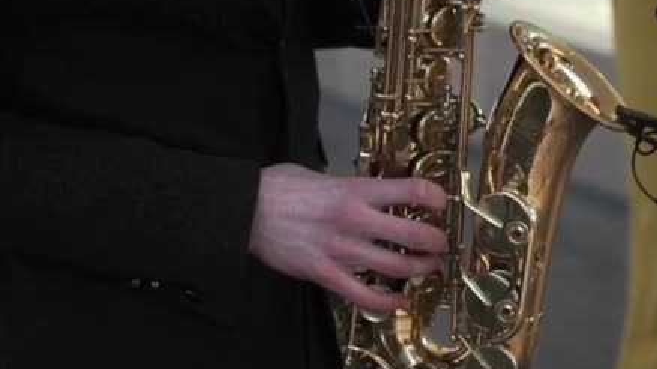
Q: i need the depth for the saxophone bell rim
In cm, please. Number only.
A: 156
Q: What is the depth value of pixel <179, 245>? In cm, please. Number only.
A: 135
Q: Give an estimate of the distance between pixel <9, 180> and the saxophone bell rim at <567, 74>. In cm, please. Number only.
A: 47
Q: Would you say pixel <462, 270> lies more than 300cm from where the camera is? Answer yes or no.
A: no
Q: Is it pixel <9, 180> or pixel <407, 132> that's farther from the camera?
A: pixel <407, 132>
